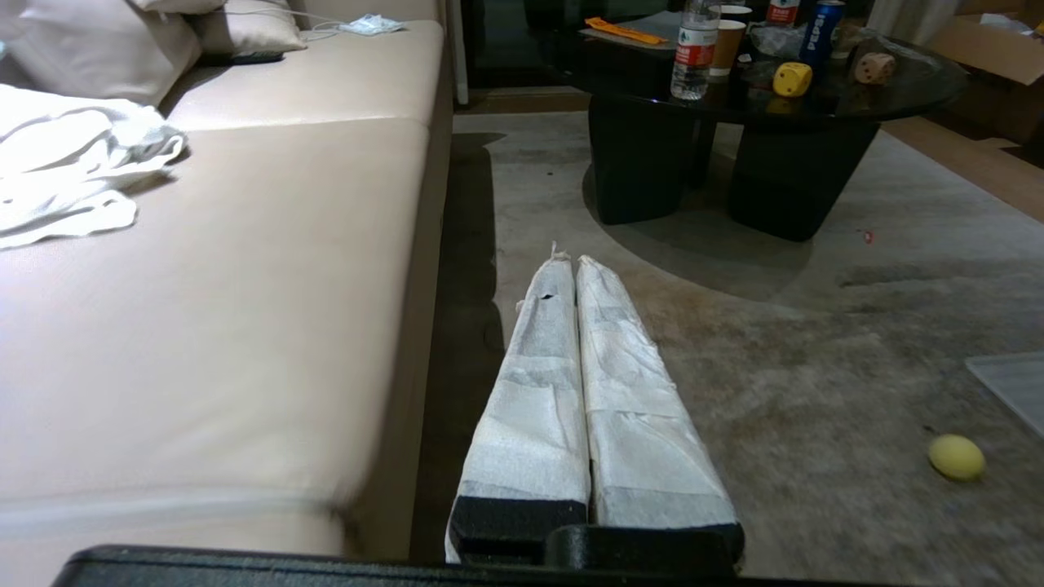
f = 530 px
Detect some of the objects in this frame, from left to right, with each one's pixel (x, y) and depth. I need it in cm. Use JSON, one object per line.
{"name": "white cloth", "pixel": [66, 163], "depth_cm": 69.4}
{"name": "beige pillow", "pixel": [98, 49], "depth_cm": 87.1}
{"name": "beige leather sofa", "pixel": [241, 364], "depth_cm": 44.9}
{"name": "beige pillow", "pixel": [242, 27], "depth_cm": 124.3}
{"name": "clear plastic bottle", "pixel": [698, 33], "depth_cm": 90.6}
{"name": "brown paper cup", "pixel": [731, 33], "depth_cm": 104.4}
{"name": "yellow dice", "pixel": [790, 79], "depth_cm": 97.1}
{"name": "blue Pepsi can", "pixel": [822, 29], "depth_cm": 113.7}
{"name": "wooden dice", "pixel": [874, 68], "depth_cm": 103.3}
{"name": "yellow ball", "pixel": [955, 456], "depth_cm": 82.0}
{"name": "cardboard box", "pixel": [1005, 94], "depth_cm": 193.7}

